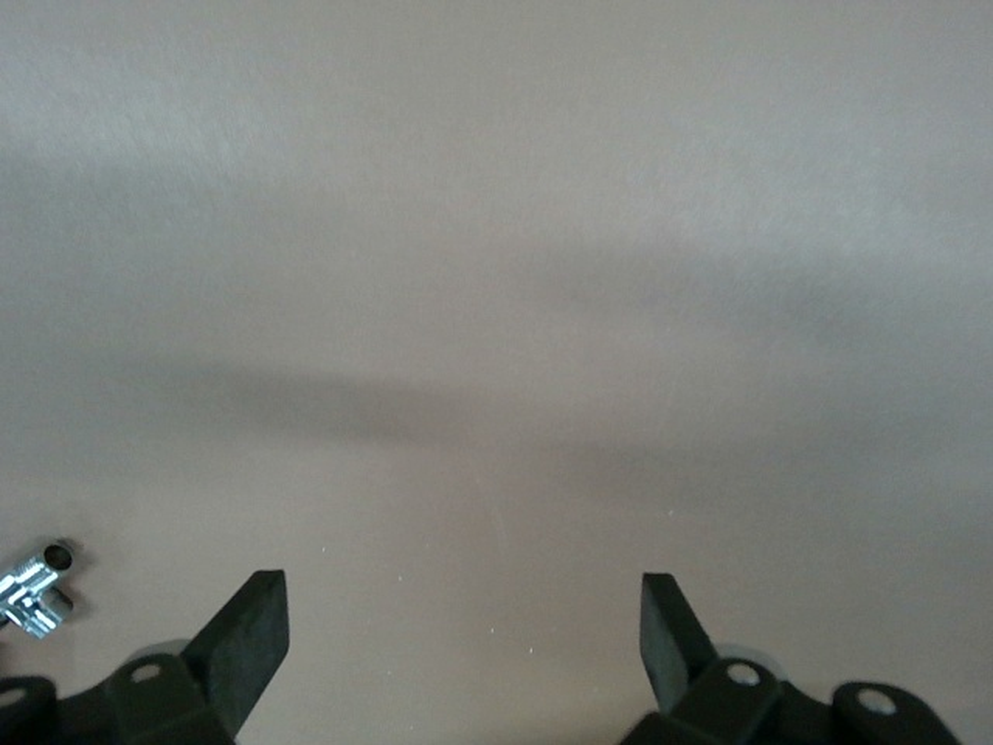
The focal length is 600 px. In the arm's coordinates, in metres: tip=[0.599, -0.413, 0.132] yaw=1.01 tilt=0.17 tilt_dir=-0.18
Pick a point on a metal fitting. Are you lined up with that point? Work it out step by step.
Metal fitting: at (33, 601)
Spot straight below the gripper: (462, 439)
Gap right in the image ≈ -0.213 m
Gap up in the image ≈ -0.072 m
Image right, in the arm's axes = (cos(yaw), sin(yaw)) = (cos(1.01), sin(1.01)) = (0.532, 0.847)
Image up, in the arm's axes = (-sin(yaw), cos(yaw)) = (-0.847, 0.532)
Move = gap right * image right + gap up * image up = -0.213 * (0.532, 0.847) + (-0.072) * (-0.847, 0.532) = (-0.052, -0.219) m
New position = tip + move = (0.599, -0.413) + (-0.052, -0.219) = (0.547, -0.632) m
Distance to move = sqrt((-0.052)^2 + (-0.219)^2) = 0.225 m
Lined up (within 0.02 m)? 0.225 >= 0.02, so no
